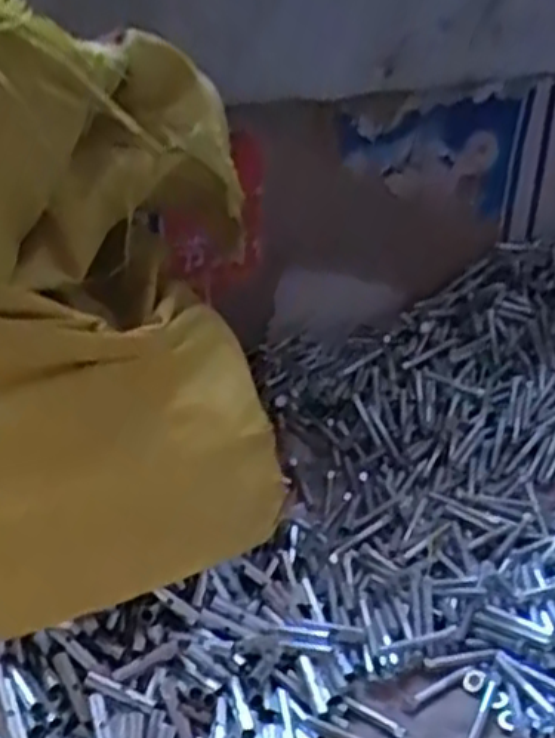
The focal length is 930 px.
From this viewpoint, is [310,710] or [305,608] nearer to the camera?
[310,710]

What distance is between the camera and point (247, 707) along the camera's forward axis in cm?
52.0

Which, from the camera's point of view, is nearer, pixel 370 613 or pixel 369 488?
pixel 370 613

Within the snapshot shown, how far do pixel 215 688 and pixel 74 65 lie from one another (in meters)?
0.36

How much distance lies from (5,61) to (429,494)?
460 mm

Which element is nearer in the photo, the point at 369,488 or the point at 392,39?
the point at 369,488

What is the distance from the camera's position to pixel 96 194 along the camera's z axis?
0.61 metres

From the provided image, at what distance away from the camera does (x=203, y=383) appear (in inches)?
23.22

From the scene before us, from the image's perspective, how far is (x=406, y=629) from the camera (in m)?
0.61

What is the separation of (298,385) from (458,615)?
297 millimetres

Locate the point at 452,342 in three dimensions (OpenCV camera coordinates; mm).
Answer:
(166, -22, 909)

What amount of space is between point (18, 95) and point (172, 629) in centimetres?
31.2

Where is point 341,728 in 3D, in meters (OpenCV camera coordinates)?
(0.038, 0.213, 0.530)

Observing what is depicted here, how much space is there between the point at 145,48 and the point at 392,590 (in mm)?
393

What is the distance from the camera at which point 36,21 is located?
492 millimetres

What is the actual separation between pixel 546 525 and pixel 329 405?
226 mm

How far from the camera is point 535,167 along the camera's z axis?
39.07 inches

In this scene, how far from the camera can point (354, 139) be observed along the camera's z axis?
0.89 m

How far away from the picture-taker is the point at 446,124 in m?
0.91

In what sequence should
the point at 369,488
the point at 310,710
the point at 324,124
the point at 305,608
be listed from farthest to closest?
the point at 324,124 > the point at 369,488 > the point at 305,608 > the point at 310,710

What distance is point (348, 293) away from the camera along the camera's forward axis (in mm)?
962

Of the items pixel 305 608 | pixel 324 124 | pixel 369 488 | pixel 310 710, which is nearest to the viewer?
pixel 310 710

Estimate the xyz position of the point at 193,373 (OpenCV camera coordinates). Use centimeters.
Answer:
(-5.3, 0.4, 58.0)
